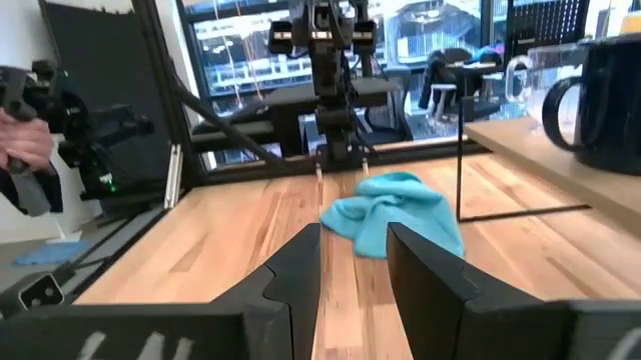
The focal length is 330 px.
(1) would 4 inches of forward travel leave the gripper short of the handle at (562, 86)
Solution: yes
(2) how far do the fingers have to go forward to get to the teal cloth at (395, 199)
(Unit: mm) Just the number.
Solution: 380
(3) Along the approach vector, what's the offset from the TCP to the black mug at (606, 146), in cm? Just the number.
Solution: 12.1
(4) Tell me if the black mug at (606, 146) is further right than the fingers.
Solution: yes
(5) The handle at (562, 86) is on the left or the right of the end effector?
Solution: right
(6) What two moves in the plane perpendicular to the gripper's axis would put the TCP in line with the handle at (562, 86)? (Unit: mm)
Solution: right by 153 / up by 39
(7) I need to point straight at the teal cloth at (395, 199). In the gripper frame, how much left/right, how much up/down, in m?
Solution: right by 0.098 / down by 0.155
